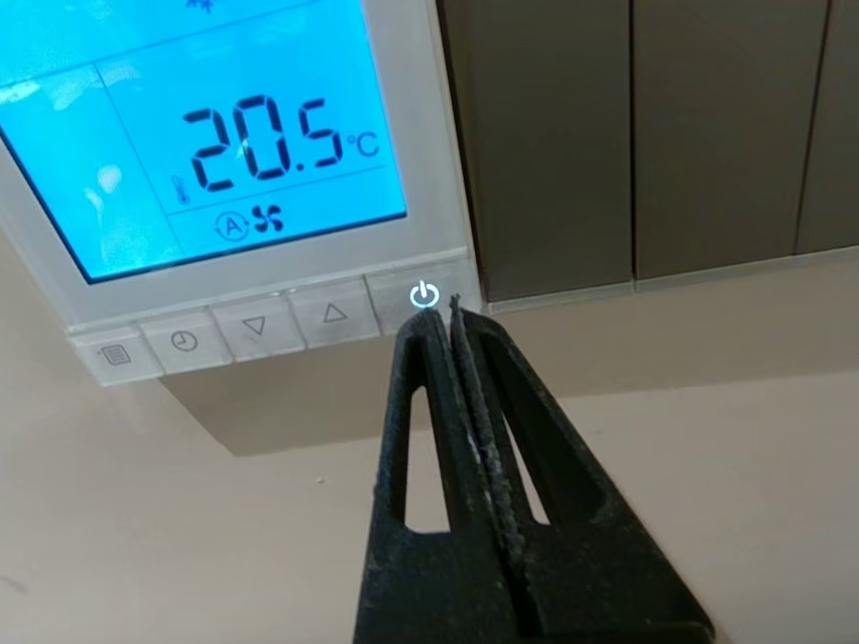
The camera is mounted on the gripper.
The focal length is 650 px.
For the buttons, the stationary target, which direction must the glowing power symbol be moved horizontally in the image?
A. left B. right
A. left

With an aperture of 3.7cm, is the gripper too narrow for the buttons?
A. Yes B. No
B. No

